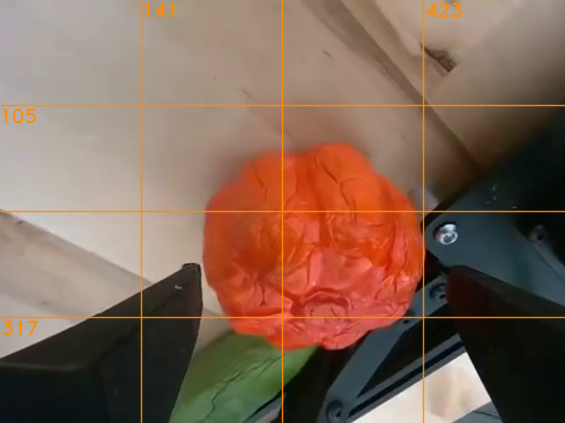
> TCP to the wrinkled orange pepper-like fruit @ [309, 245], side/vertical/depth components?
0.6 cm to the left; 0.8 cm up; 0.4 cm forward
